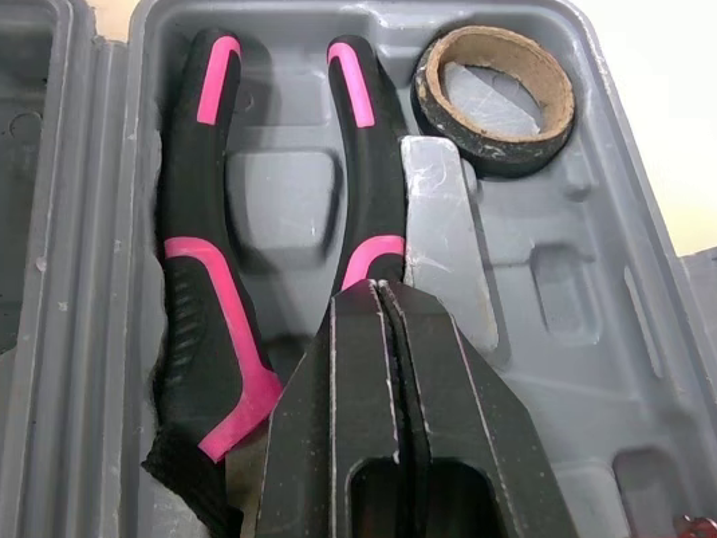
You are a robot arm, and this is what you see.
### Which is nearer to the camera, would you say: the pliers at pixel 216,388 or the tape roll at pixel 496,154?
The pliers is in front.

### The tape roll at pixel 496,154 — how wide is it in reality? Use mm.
41 mm wide.

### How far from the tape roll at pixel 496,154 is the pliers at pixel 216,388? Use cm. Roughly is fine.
Looks like 8 cm.

